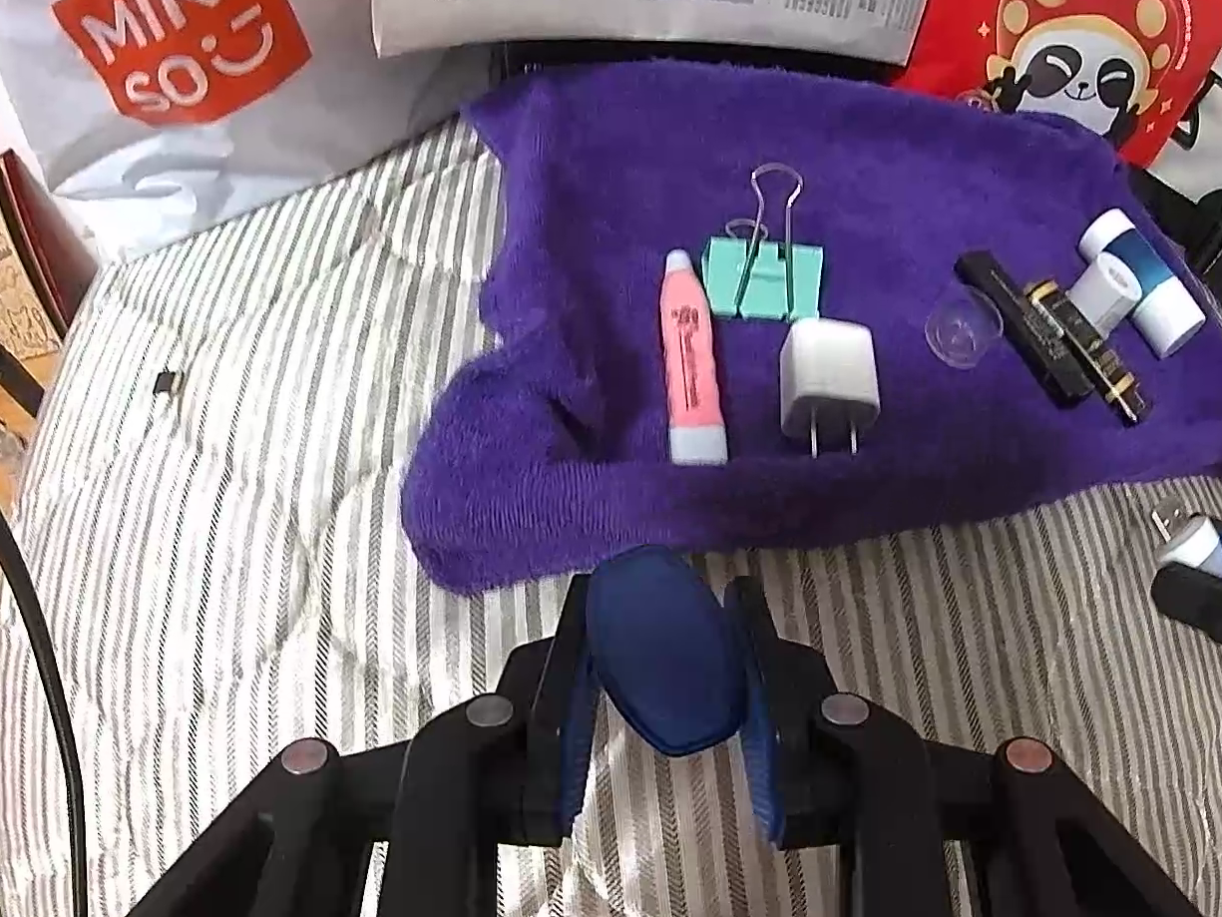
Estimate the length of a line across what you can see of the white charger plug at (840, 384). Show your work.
Physical span ~ 2.9 cm
Opposite edges: (780, 386), (878, 384)
Span in pixels = sqrt((878 - 780)**2 + (386 - 384)**2) = 98 px
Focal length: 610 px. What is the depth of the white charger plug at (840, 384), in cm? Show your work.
Distance from the camera = focal length * physical span / span in pixels = 610 * 2.9 / 98 = 18.1 cm
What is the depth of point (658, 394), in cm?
19.4
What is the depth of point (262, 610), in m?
0.15
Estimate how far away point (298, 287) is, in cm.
21.2
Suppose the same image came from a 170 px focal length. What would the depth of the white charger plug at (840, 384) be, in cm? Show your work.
Distance from the camera = focal length * physical span / span in pixels = 170 * 2.9 / 98 = 5.0 cm
